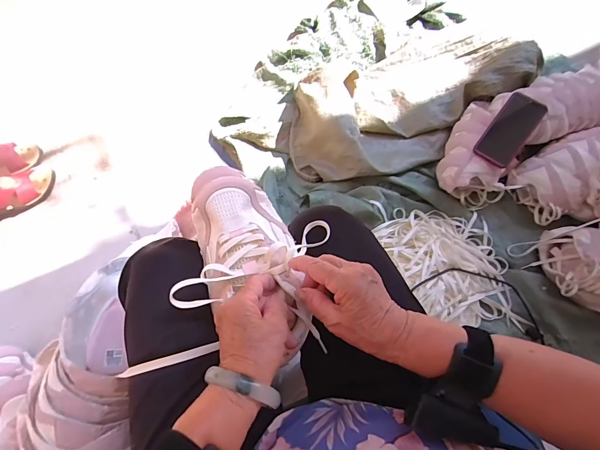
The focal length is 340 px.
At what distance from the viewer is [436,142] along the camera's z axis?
33.84 inches

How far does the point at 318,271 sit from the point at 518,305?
64.8cm

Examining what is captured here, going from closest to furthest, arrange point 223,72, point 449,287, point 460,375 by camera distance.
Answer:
point 460,375, point 449,287, point 223,72

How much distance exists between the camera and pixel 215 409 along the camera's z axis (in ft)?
0.845

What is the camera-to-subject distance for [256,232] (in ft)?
1.270

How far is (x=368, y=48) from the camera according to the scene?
1.004m

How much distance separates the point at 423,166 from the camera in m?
0.882

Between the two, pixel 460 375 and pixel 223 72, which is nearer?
pixel 460 375

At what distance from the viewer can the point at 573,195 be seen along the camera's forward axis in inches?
30.15

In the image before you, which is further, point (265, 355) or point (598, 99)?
point (598, 99)

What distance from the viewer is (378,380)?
0.371m

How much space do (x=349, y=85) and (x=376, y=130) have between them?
0.131 metres

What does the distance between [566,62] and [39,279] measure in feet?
4.821

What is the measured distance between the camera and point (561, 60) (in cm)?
98.5

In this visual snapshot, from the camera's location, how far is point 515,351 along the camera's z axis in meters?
0.280

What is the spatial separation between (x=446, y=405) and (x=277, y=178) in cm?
64.6

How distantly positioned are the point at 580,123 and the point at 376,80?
500mm

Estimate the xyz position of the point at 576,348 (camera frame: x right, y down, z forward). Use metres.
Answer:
(0.581, 0.261, 0.723)

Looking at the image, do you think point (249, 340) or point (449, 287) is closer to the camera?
point (249, 340)

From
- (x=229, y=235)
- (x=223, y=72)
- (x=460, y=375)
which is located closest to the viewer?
(x=460, y=375)

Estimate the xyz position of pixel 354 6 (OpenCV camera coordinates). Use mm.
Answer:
(160, -648, 1022)

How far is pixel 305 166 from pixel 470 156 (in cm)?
37.2

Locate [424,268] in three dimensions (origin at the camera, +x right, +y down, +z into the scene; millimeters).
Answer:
(265, 93, 736)
